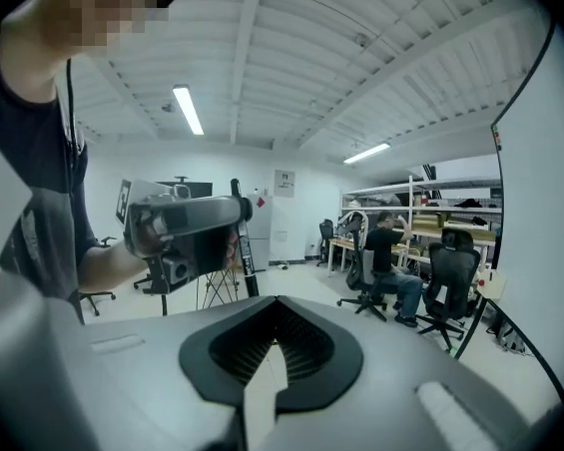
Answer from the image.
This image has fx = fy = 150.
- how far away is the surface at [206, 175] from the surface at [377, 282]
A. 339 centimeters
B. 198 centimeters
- A.
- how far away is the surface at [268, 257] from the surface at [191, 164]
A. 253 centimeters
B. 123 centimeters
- A.
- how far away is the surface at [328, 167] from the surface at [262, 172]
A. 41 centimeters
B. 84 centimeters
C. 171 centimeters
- C.
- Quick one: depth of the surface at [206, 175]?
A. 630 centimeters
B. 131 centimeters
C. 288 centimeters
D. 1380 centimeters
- C.
